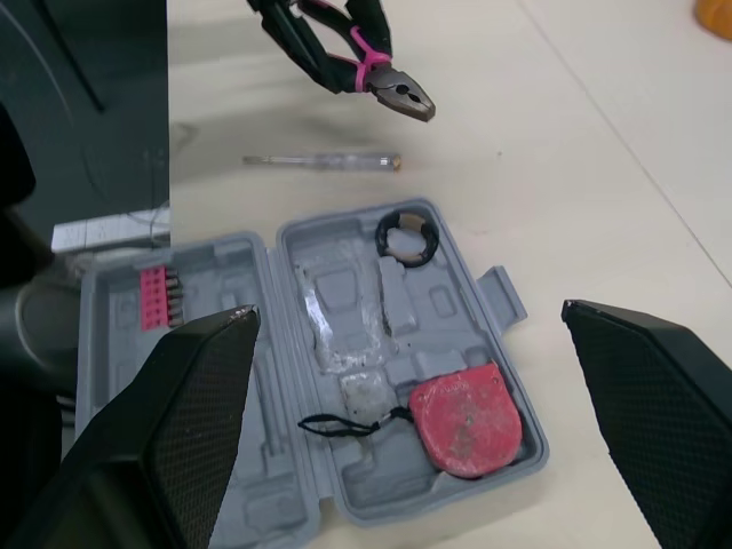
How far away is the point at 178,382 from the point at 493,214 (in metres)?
0.322

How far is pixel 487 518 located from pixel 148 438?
242mm

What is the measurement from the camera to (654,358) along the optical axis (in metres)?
0.070

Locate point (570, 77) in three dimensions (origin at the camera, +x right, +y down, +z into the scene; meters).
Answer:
(0.206, -0.202, 0.454)

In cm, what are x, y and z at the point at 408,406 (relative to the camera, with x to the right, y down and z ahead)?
(2.4, 7.8, 26.6)

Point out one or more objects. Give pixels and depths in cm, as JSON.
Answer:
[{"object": "black tape roll", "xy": [380, 239], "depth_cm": 32.5}, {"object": "red tape measure", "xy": [463, 418], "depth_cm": 26.0}]

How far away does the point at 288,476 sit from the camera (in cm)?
24.5

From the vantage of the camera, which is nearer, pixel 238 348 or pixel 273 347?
pixel 238 348

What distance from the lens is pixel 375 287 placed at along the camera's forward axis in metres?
0.310

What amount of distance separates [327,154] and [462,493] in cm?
27.3

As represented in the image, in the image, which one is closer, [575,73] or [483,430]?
[483,430]

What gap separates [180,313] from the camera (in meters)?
0.293

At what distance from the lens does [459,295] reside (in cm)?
30.5

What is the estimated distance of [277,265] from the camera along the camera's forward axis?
0.309m

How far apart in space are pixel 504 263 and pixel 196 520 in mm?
297

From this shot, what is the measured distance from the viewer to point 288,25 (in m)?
0.311

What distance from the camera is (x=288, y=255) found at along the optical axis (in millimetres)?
320

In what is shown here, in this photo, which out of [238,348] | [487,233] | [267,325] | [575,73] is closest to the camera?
[238,348]
